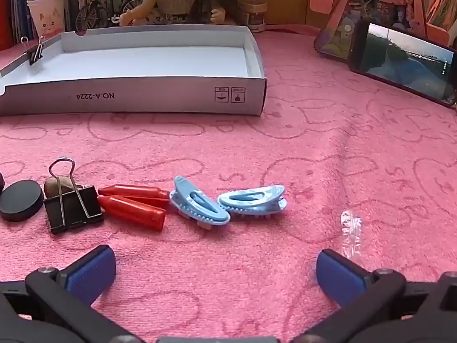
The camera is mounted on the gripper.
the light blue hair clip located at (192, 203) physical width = 1.7 centimetres
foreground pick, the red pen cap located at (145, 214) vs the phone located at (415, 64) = The red pen cap
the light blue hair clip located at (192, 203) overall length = 3.4 centimetres
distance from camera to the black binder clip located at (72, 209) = 17.2 centimetres
